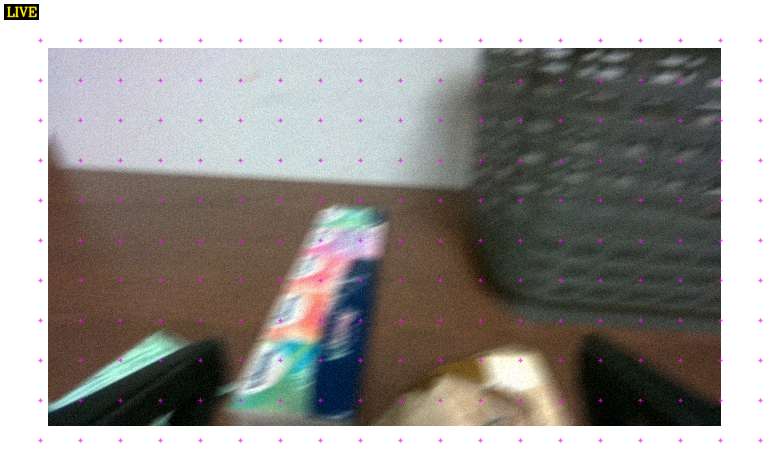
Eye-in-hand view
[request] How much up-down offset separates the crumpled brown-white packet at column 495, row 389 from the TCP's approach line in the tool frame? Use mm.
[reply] 113 millimetres down
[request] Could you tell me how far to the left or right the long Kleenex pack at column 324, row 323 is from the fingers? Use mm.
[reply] 47 millimetres to the left
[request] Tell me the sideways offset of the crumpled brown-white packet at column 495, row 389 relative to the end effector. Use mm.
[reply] 70 millimetres to the right
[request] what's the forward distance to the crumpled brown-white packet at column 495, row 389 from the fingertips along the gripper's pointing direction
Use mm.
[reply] 84 millimetres
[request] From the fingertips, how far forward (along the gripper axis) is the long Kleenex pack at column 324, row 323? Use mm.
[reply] 128 millimetres
